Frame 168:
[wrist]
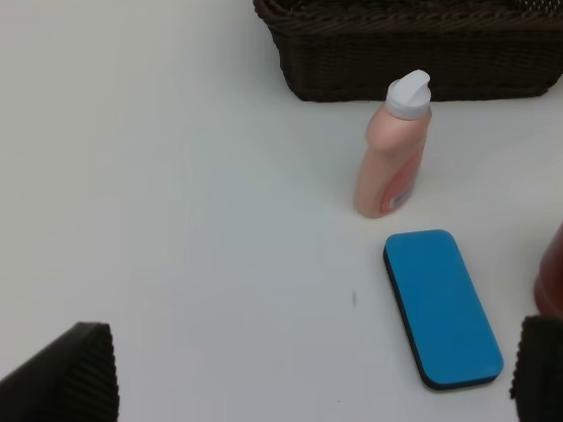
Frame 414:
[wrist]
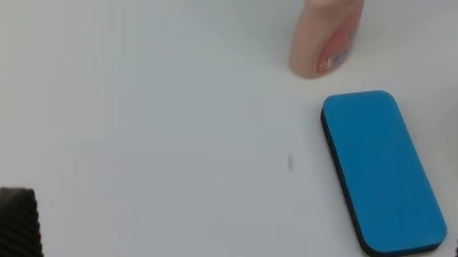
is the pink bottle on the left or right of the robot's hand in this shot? right
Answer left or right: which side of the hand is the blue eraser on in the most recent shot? right
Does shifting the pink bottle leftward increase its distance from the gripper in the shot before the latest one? no
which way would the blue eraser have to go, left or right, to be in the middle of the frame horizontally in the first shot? left
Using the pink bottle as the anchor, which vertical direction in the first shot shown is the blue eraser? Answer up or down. down
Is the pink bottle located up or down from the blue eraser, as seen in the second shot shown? up
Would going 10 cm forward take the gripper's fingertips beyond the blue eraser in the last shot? no
